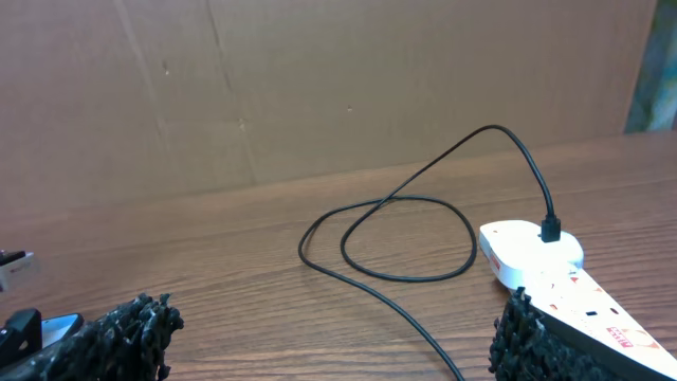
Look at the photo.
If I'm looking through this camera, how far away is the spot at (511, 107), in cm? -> approx. 59.4 cm
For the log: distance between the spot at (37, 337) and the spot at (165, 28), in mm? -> approx. 457 mm
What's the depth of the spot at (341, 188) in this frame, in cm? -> approx. 57.7 cm
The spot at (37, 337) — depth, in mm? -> approx. 284 mm
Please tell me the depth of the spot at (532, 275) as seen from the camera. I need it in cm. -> approx. 27.9 cm
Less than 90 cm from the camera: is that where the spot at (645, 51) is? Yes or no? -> yes
